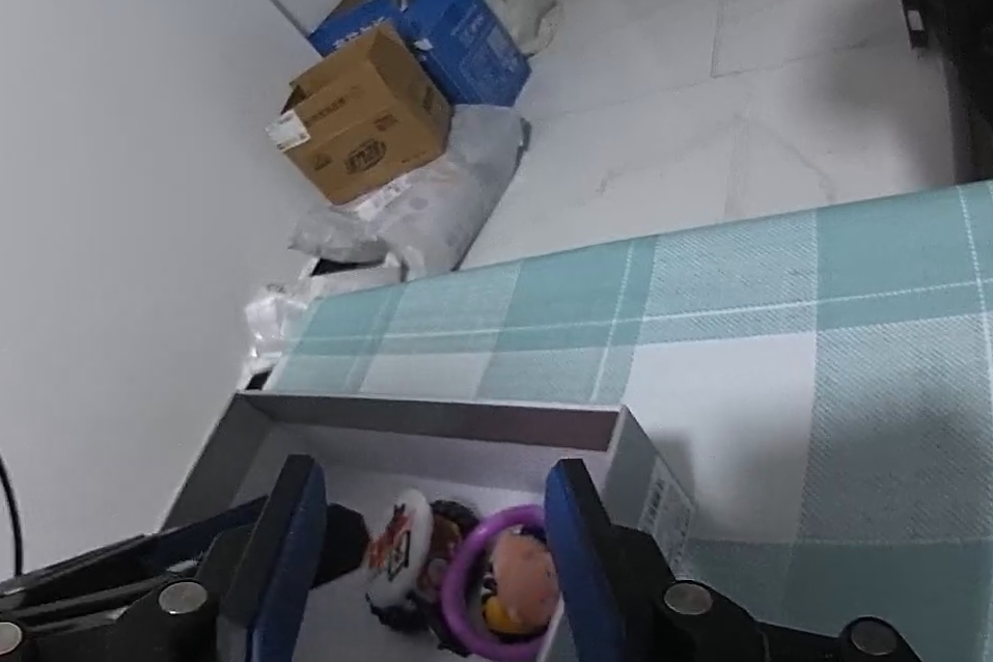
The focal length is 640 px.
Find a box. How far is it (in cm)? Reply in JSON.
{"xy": [363, 118], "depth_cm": 106.6}
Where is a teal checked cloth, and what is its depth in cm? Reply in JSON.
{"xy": [939, 413], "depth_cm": 14.0}
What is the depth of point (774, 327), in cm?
19.8
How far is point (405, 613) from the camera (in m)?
0.205
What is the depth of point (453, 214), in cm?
106.2
